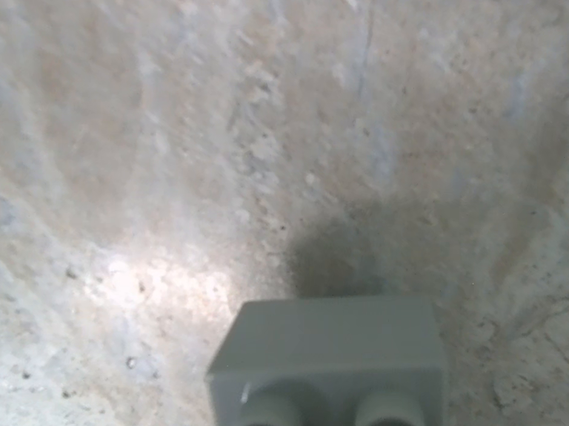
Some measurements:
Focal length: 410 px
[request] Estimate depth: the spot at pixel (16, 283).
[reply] 8.9 cm.
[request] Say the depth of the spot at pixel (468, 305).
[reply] 7.6 cm.
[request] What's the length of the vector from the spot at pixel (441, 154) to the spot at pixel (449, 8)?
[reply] 2.1 cm.
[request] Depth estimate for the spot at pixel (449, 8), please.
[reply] 6.4 cm.
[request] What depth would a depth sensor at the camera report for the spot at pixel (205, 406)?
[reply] 9.2 cm.
